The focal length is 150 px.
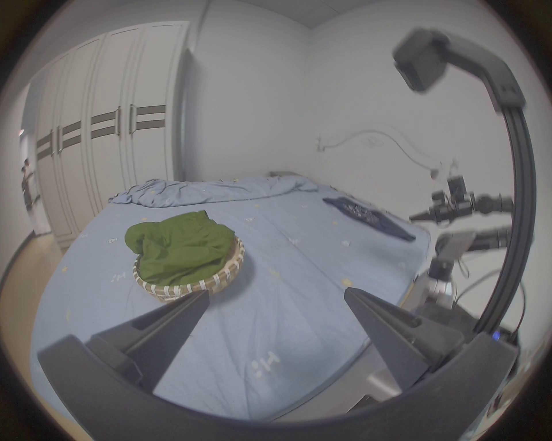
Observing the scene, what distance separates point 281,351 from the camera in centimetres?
22.5

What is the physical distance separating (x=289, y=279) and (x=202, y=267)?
23.6 centimetres

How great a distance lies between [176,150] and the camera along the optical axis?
4.179 feet

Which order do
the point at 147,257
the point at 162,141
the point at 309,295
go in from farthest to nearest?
1. the point at 162,141
2. the point at 309,295
3. the point at 147,257

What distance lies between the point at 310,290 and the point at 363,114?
1.494m

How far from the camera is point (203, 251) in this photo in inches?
13.74

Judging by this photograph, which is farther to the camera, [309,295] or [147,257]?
[309,295]

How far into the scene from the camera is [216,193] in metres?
0.898

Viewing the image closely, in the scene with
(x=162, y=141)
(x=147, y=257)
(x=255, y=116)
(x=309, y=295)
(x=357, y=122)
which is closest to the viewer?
(x=147, y=257)

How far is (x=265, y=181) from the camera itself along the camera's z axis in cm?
118.7

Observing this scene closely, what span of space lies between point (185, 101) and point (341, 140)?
67.95 inches

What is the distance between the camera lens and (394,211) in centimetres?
100.7

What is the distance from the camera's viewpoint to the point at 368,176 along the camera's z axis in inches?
46.00

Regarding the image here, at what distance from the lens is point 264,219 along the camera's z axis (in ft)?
2.379

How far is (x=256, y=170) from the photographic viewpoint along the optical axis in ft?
6.564

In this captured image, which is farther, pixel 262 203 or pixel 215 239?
pixel 262 203

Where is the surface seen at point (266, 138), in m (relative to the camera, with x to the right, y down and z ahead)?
(-0.131, -1.091, 1.839)

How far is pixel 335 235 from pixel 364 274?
0.250 m

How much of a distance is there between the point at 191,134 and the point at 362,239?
74.07 inches

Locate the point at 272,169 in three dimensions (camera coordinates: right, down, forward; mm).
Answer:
(-51, -727, 2103)

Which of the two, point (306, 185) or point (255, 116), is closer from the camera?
point (306, 185)

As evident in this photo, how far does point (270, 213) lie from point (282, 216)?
7.1cm

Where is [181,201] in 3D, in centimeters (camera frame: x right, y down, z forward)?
(-54.7, -10.8, 77.1)
